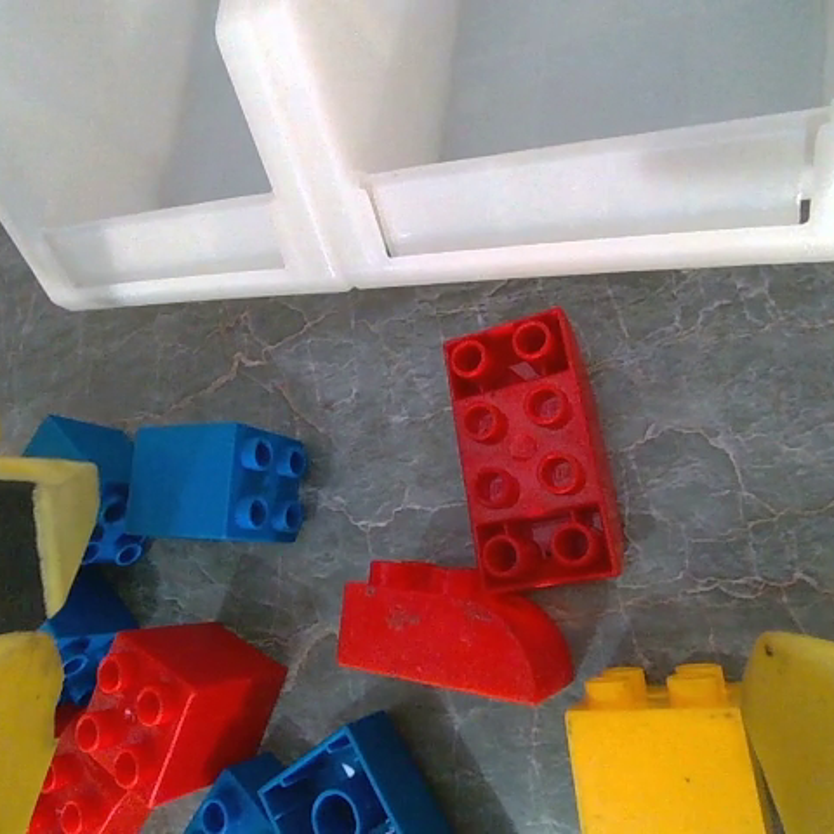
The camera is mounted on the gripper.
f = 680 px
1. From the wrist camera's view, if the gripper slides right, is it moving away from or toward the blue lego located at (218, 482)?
Away from.
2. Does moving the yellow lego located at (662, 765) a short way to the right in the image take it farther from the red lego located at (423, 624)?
Yes.
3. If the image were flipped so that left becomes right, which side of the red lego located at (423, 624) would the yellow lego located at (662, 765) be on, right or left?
Left.
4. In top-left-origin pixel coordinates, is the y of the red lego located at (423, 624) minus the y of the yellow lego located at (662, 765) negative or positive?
Negative.
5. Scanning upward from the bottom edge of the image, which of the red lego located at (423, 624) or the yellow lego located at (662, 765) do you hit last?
The red lego.
